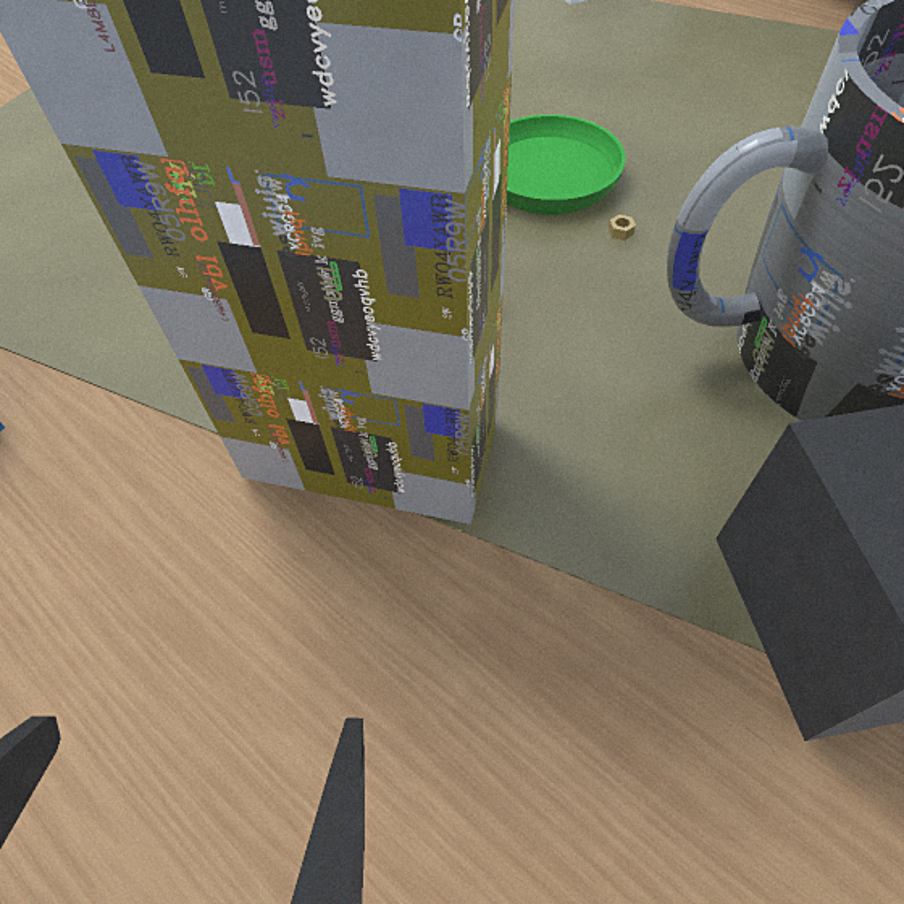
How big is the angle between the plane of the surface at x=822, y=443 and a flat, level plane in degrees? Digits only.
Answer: 0
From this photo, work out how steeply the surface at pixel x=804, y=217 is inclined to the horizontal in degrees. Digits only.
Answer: 88
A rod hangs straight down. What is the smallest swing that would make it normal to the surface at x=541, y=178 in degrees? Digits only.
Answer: 0
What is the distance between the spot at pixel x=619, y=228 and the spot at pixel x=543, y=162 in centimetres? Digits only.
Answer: 5.9
